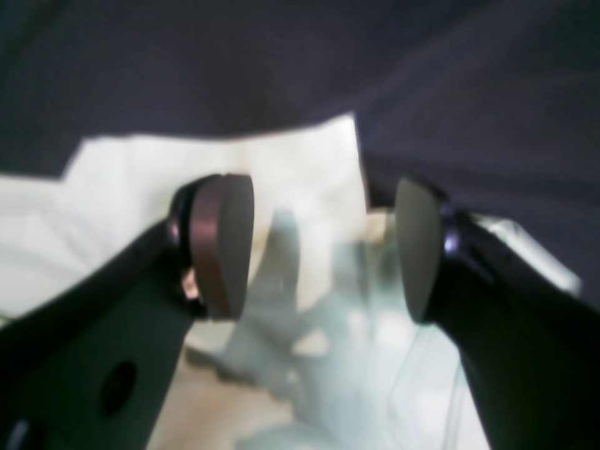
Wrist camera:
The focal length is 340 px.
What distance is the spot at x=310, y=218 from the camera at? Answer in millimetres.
about 202 millimetres
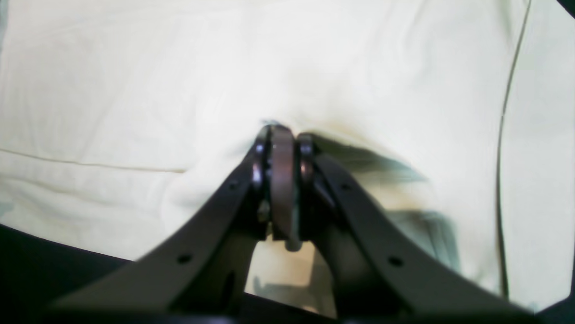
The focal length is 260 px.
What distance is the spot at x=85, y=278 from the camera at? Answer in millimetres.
about 275 millimetres
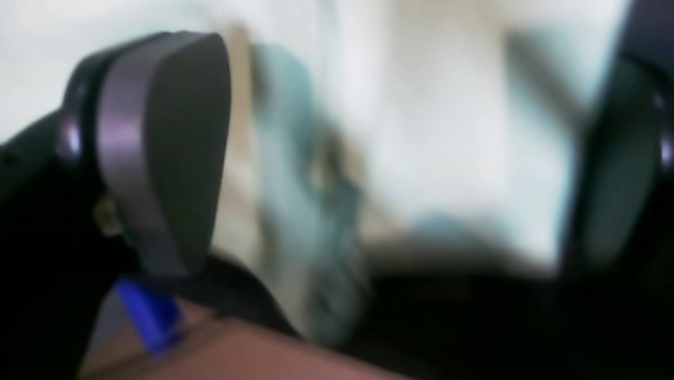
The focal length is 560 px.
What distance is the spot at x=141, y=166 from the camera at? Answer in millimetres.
about 74 millimetres
